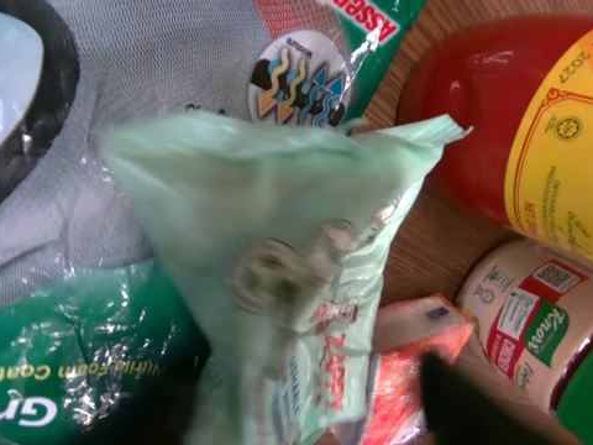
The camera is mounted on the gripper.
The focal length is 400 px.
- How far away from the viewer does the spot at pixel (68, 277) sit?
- The spot at pixel (68, 277) sits about 9.5 cm away.
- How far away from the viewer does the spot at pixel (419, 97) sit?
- The spot at pixel (419, 97) sits about 12.6 cm away.
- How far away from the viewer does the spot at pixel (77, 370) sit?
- The spot at pixel (77, 370) sits about 10.7 cm away.
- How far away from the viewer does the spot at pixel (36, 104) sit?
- The spot at pixel (36, 104) sits about 7.8 cm away.
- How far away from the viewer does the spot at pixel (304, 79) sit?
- The spot at pixel (304, 79) sits about 10.3 cm away.
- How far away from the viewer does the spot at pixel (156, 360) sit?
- The spot at pixel (156, 360) sits about 11.8 cm away.
